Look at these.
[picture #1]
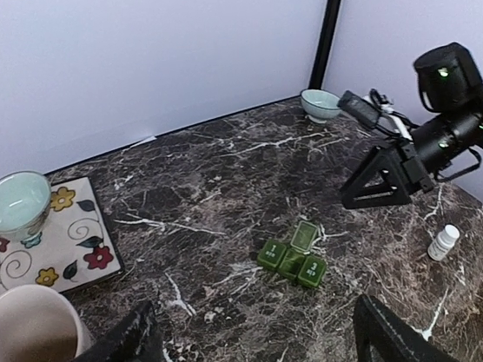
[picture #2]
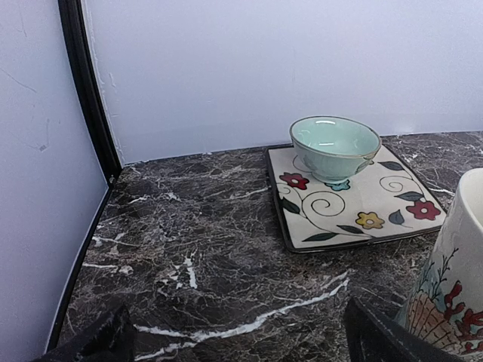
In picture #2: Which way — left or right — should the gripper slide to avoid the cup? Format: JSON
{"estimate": "left"}
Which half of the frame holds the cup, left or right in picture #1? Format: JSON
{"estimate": "left"}
